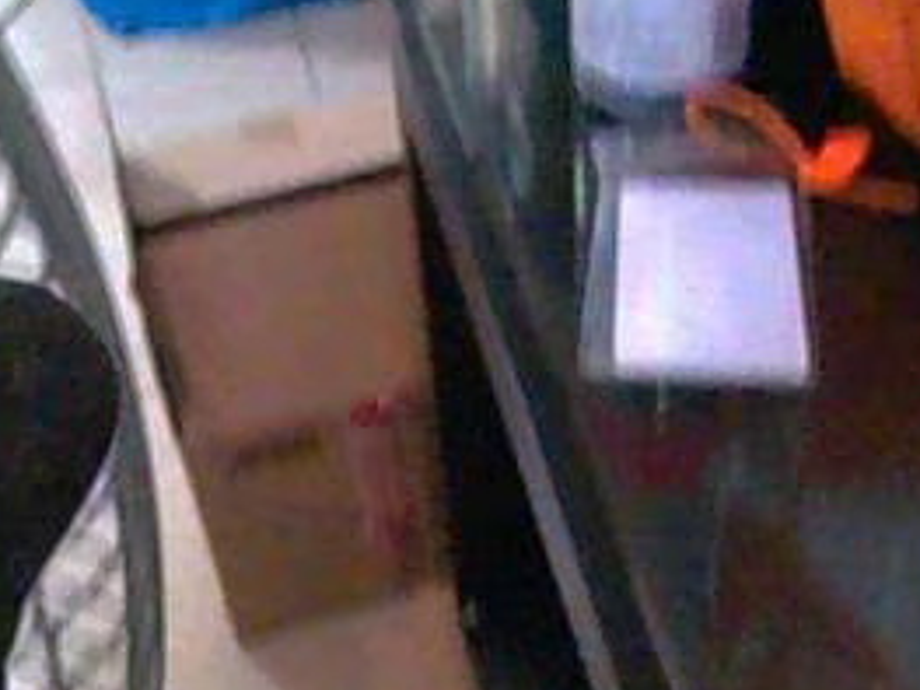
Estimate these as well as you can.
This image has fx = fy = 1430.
Input: Looking at the white card, how wide is it?
Output: About 2.0 in.
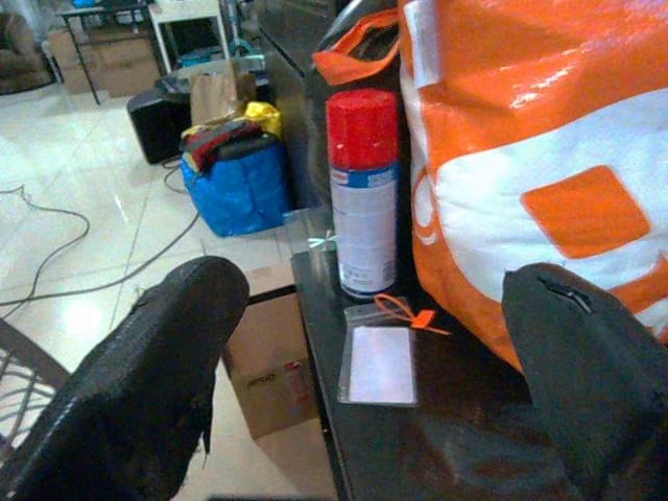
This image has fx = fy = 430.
Input: Looking at the red-capped spray can, how wide is it?
Output: About 2.3 in.
